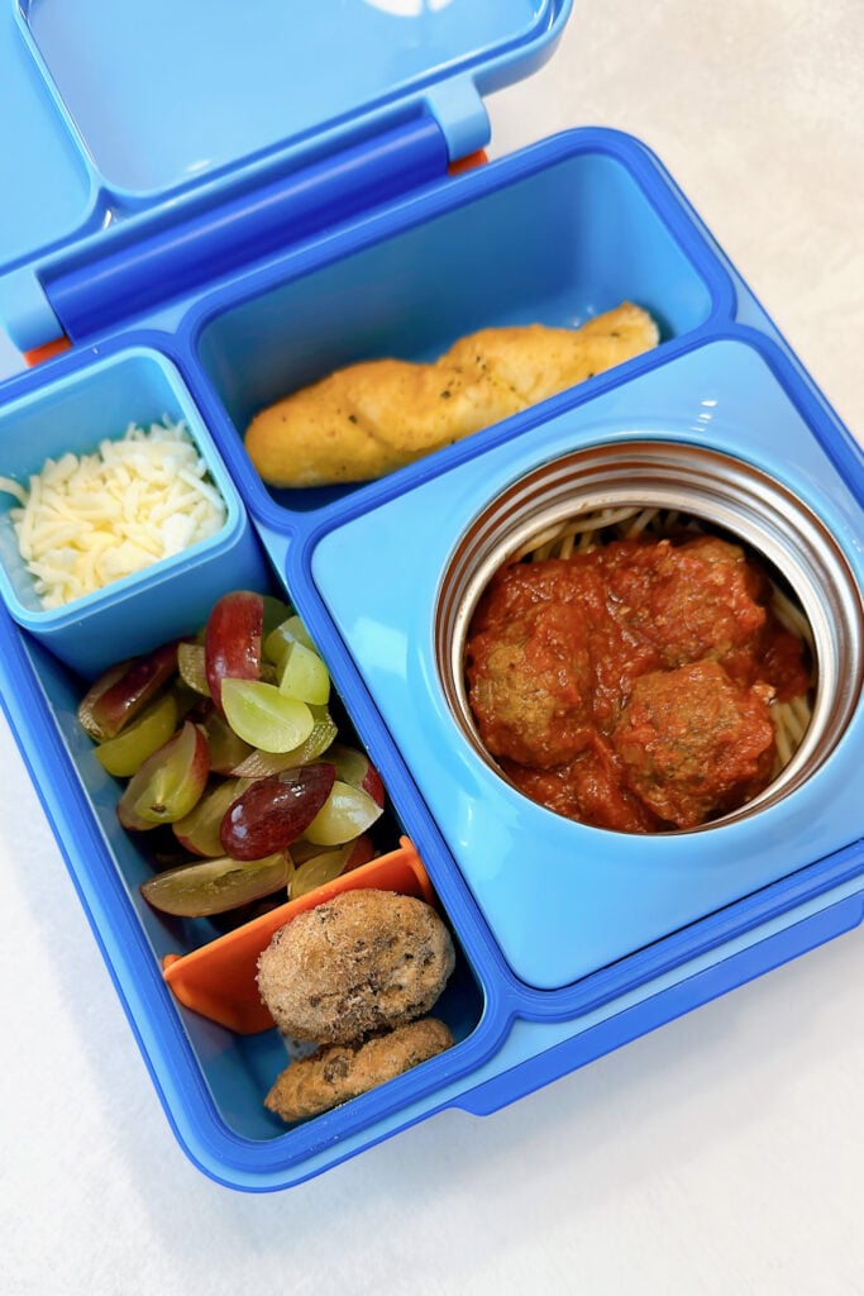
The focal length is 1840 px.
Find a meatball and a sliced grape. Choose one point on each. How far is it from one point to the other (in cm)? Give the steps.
Meatball: at (695, 743), depth ≈ 38.2 cm
Sliced grape: at (215, 885), depth ≈ 39.5 cm
Difference across the image ≈ 10.6 cm
Depth difference = 39.5 - 38.2 = 1.3 cm
Distance = √(difference across the image² + depth difference²) = √(10.6² + 1.3²) = 10.7 cm
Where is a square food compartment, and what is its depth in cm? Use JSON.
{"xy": [461, 284], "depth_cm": 45.9}
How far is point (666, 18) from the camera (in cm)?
50.6
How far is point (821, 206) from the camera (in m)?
0.485
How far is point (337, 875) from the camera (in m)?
0.397
